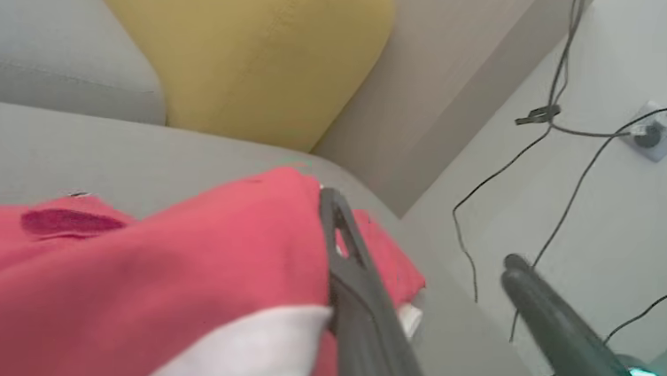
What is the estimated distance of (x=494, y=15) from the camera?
733mm

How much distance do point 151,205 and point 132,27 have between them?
53.6cm

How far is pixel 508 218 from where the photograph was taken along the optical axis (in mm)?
936

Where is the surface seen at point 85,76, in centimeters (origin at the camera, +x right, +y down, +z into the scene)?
(-31.9, -14.3, 53.4)

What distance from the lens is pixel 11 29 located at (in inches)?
18.67

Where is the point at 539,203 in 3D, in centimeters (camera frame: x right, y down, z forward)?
(41.8, 3.1, 89.8)

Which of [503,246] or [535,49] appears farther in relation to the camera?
[503,246]

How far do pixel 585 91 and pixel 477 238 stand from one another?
364 mm

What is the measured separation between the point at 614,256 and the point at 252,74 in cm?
73.0

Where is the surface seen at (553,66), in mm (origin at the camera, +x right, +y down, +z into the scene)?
(445, -247, 881)

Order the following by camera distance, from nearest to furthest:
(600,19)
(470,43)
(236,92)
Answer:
(236,92) → (470,43) → (600,19)

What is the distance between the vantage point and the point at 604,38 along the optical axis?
827mm

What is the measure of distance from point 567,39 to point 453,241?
1.589 ft

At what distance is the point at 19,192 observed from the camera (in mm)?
277

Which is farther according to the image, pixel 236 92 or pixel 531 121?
pixel 531 121

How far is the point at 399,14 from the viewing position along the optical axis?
82.5cm

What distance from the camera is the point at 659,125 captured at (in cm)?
77.4

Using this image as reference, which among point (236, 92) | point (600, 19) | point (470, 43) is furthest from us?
point (600, 19)

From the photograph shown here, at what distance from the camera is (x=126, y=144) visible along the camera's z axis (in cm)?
41.4

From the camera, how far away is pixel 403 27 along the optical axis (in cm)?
82.0

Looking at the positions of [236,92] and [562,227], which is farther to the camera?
[562,227]

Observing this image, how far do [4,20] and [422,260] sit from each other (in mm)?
637

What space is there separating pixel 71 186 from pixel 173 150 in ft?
0.519
